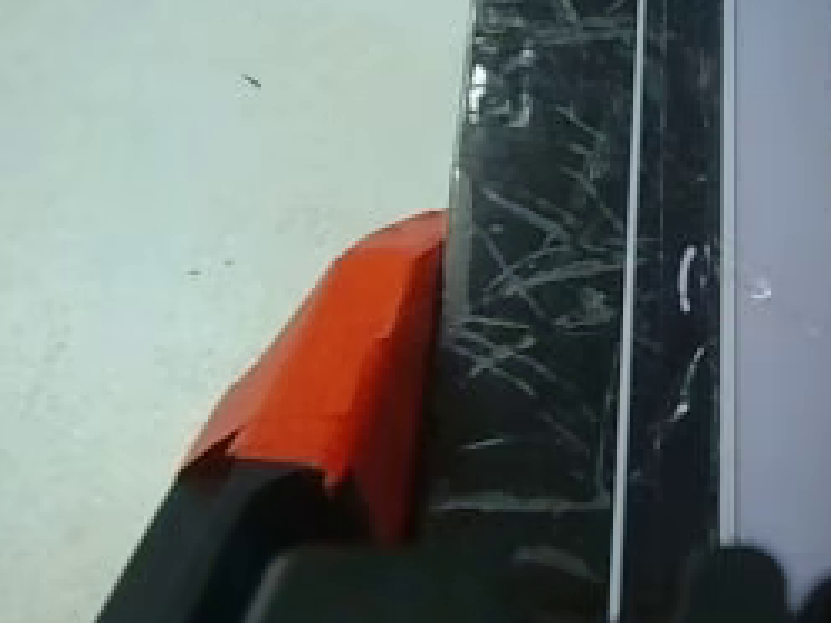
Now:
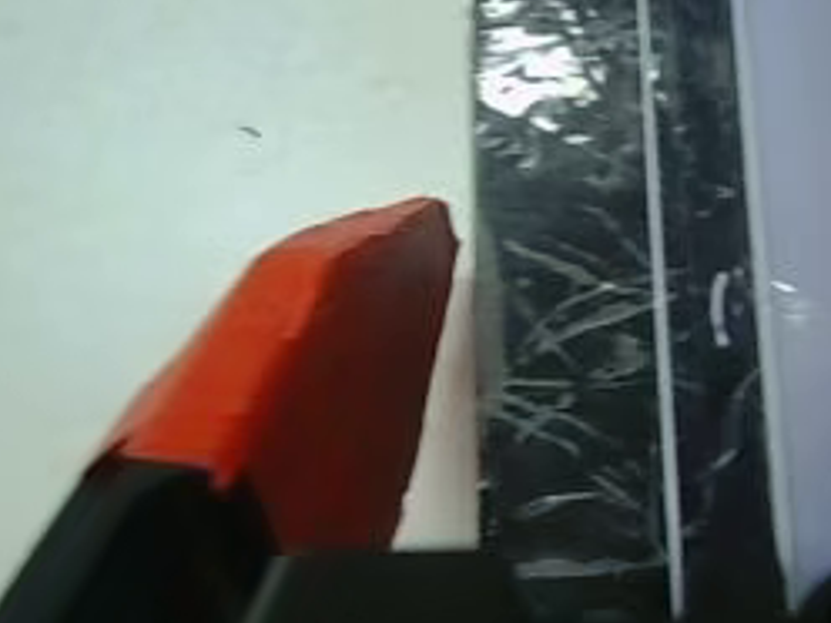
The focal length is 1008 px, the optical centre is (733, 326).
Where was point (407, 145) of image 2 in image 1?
[426, 123]
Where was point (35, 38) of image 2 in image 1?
out of view
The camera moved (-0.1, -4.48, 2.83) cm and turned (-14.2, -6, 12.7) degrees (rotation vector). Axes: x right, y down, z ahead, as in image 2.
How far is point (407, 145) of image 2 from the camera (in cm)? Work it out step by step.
Match in image 1: (426, 123)
Lens distortion: small
Without the rotation = (426, 123) rotated by (14.2, 6, -12.7) degrees = (452, -77)
Disparity in y = -77 - 145 = -222 px
Pixels from centre = -77 - 326 = -403 px
Depth = (focal length * move down - pixels from centre * move ahead) / disparity = (1008 * (-4.48) - (-403) * 2.83) / (-222) = (-4515.84 - (-1140.49)) / (-222) = -3375.35 / (-222) = 15.2 cm
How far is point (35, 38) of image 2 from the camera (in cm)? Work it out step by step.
Match in image 1: out of view, so can't triangulate
Depth ≈ 16.3 cm
